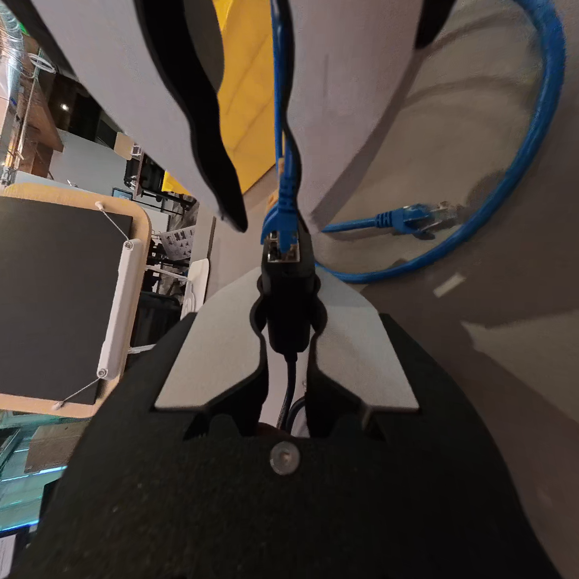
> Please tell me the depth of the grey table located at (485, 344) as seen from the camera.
about 10.3 cm
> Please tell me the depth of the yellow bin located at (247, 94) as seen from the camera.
about 21.0 cm
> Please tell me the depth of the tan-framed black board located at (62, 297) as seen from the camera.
about 36.3 cm
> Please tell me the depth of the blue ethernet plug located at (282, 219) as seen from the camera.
about 8.9 cm
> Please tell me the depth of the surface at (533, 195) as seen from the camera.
about 9.8 cm
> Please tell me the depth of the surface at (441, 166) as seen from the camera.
about 13.0 cm
